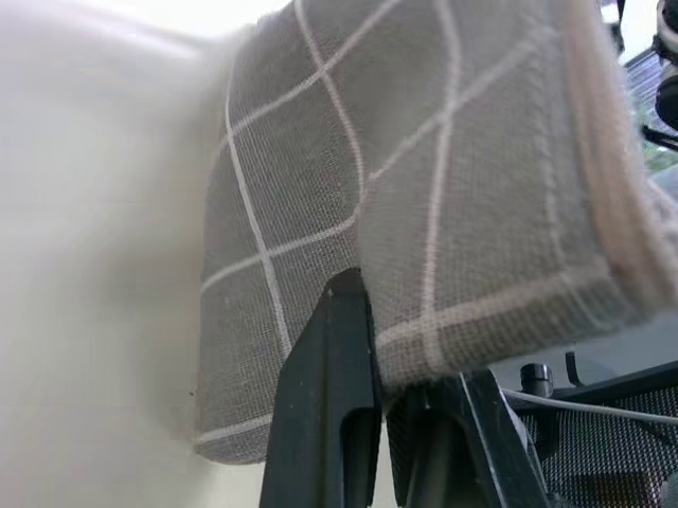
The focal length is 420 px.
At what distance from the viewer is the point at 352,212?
0.10 m

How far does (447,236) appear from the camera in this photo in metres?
0.06

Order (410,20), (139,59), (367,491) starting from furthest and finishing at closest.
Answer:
(139,59), (410,20), (367,491)

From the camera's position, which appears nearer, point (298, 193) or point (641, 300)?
point (641, 300)

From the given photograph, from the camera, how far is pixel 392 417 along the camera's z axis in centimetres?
6.3

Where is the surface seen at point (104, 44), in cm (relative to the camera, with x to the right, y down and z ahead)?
(-10.2, -9.3, 18.0)

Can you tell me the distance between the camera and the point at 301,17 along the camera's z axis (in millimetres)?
126

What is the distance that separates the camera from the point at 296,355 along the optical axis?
6.5 centimetres

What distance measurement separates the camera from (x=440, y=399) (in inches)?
2.32

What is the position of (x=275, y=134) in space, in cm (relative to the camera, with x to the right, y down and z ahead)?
(-1.9, -3.6, 12.4)

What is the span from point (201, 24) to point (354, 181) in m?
0.18

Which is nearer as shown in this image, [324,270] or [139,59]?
[324,270]

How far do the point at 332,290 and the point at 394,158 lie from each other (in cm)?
3.0

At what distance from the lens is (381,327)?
0.07 meters

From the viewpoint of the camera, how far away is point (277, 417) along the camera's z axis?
61 mm

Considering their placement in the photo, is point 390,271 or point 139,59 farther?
point 139,59

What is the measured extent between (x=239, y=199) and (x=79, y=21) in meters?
0.13

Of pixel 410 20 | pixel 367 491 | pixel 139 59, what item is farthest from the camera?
pixel 139 59

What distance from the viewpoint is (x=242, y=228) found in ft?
0.40

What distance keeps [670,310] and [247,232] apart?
0.10 m

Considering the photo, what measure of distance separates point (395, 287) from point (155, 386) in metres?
0.10

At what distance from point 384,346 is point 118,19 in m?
0.21

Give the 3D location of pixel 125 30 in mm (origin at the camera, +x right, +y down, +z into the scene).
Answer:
(-98, -105, 191)
